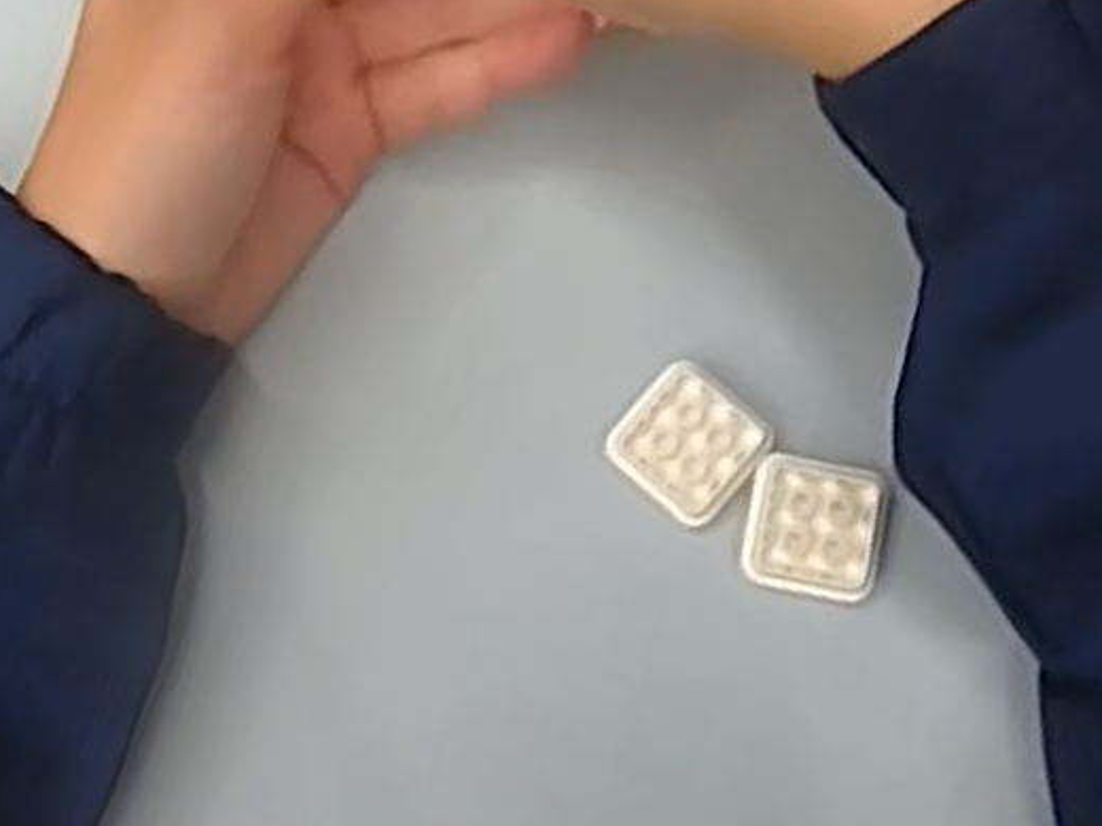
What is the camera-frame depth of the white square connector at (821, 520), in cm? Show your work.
Opposite edges: (745, 518), (880, 546)
Physical span parallel to the image plane ≈ 2.9 cm
Apparent span = √((880 − 745)² + (546 − 518)²) = 138 px
Focal length ≈ 1570 px
Depth = focal length × physical span ÷ apparent span = 1570 × 2.9 ÷ 138 = 33.0 cm
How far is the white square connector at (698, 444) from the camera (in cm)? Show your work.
Opposite edges: (636, 398), (740, 490)
Physical span parallel to the image plane ≈ 2.9 cm
Apparent span = √((740 − 636)² + (490 − 398)²) = 139 px
Depth = focal length × physical span ÷ apparent span = 1570 × 2.9 ÷ 139 = 32.8 cm
